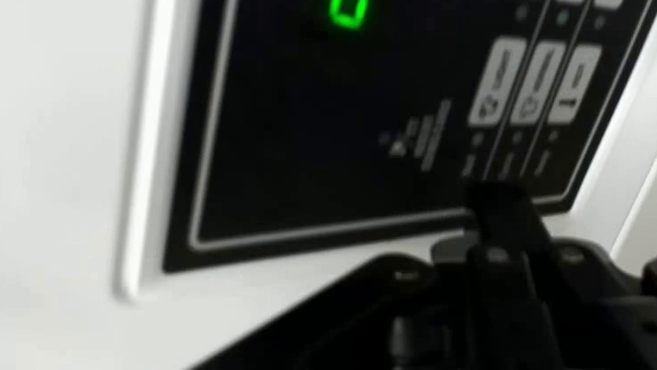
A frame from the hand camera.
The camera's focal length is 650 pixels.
Q1. How far away does the spot at (564, 9) sit from the point where this was shot? Answer in millimetres. Answer in a sentence.
A1. That's 156 mm.

Q2. How far away does the spot at (328, 173) sit from the point where this was shot? Answer in millimetres. Answer in a sentence.
A2. That's 145 mm.

Q3. How far away does the spot at (371, 101) sit from the point where this was shot? Answer in millimetres. Answer in a sentence.
A3. That's 141 mm.

Q4. How far away does the spot at (527, 22) sit from the point where this was shot? Answer in millimetres. Answer in a sentence.
A4. That's 152 mm.

